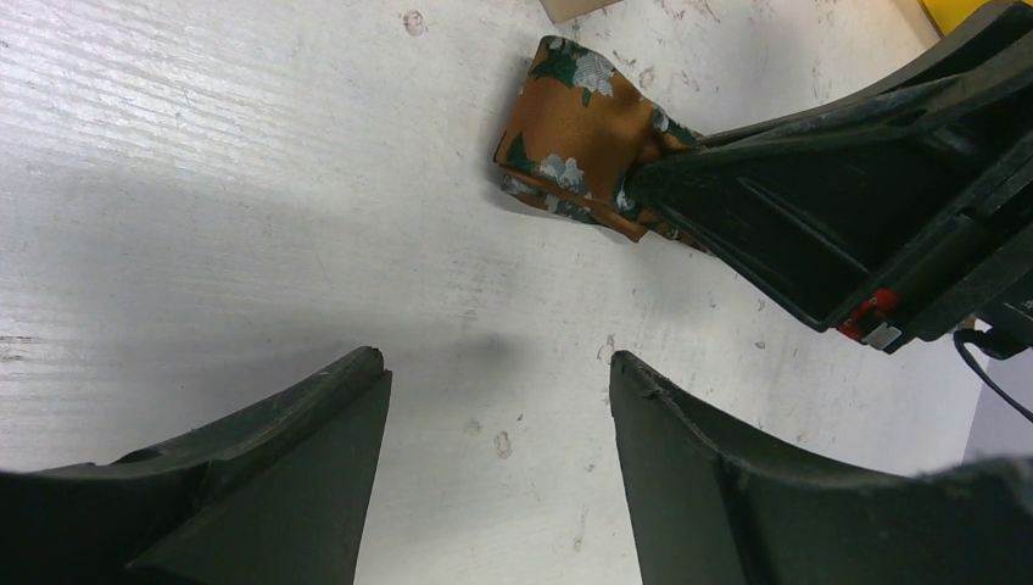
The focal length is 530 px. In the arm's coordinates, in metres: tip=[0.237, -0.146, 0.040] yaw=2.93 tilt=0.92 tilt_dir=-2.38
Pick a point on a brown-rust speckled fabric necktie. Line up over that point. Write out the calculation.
Brown-rust speckled fabric necktie: pixel (586, 128)
Going straight down, the gripper lands at: (440, 336)
Error right in the picture: about 0.034 m
Error up in the picture: about 0.067 m
Picture right, in the arm's axes = (cos(yaw), sin(yaw)) = (cos(2.93), sin(2.93)) = (-0.978, 0.210)
Picture up, in the arm's axes = (-sin(yaw), cos(yaw)) = (-0.210, -0.978)
Move = error right * picture right + error up * picture up = 0.034 * (-0.978, 0.210) + 0.067 * (-0.210, -0.978) = (-0.047, -0.058) m
Target = tip + move = (0.237, -0.146) + (-0.047, -0.058) = (0.190, -0.204) m
Length of the move = sqrt((-0.047)^2 + (-0.058)^2) = 0.075 m
Lined up to begin with (within 0.02 m)? 0.075 >= 0.02, so no
